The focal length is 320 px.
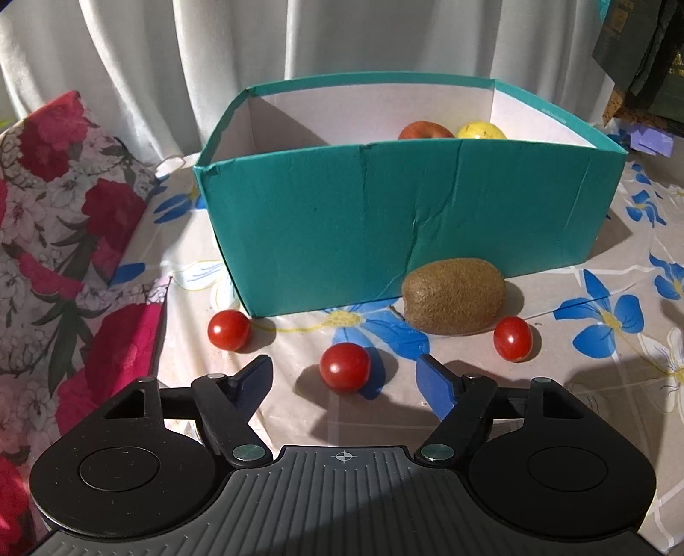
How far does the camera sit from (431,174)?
0.145 metres

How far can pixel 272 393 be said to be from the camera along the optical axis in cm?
16.9

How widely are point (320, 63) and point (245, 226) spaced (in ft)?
1.120

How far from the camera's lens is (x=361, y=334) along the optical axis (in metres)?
0.193

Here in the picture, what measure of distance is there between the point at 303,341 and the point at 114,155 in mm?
328

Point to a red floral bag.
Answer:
(64, 257)

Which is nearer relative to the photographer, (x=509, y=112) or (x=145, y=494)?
(x=145, y=494)

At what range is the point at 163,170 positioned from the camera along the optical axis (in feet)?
1.303

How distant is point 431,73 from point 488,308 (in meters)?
0.264

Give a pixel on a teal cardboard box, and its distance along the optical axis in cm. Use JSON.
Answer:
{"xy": [385, 214], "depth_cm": 16.0}

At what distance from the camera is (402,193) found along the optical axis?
0.152m

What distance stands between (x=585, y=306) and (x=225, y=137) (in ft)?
0.958

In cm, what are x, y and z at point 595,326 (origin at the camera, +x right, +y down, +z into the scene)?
(18.8, 3.2, 18.0)

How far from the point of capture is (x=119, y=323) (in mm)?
206

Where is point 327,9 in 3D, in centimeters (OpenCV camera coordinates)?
(-1.8, -35.3, 30.1)

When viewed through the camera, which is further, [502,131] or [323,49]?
[323,49]

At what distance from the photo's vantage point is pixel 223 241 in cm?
15.8

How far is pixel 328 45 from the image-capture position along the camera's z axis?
1.129ft

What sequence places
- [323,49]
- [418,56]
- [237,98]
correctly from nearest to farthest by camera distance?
[237,98]
[323,49]
[418,56]
